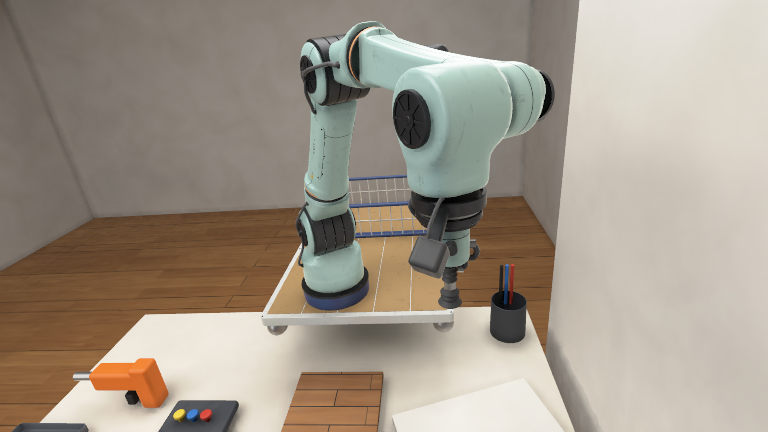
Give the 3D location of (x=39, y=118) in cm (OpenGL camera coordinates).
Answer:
(-337.0, 95.4, -393.6)

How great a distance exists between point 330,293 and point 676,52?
0.79 meters

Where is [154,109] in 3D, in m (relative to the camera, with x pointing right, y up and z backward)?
(-2.258, 1.048, -3.959)

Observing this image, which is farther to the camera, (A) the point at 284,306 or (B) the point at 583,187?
(A) the point at 284,306

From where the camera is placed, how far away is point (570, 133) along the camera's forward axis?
3.039ft

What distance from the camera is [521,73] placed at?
0.35 m

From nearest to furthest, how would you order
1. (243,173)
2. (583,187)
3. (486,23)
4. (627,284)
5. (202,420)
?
(627,284), (583,187), (202,420), (486,23), (243,173)

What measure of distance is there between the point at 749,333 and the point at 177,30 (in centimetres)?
432.0

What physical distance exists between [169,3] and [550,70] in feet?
10.76

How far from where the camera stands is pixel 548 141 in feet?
10.21

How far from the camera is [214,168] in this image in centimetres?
416.7

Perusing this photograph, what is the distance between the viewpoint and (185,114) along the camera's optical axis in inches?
155.72

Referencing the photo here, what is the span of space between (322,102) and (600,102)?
523 millimetres

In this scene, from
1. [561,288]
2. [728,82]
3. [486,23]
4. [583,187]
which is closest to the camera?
[728,82]

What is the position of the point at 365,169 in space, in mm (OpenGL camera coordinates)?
(-186, 467, -4042)

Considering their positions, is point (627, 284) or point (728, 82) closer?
point (728, 82)

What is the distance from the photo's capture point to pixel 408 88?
12.80 inches

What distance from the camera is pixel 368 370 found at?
108.5 cm

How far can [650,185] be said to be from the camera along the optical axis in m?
0.61

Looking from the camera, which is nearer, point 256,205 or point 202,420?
point 202,420

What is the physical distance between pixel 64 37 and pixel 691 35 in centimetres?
488.3

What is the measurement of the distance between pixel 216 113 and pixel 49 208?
1925 mm

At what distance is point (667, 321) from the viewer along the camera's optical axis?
1.900 ft
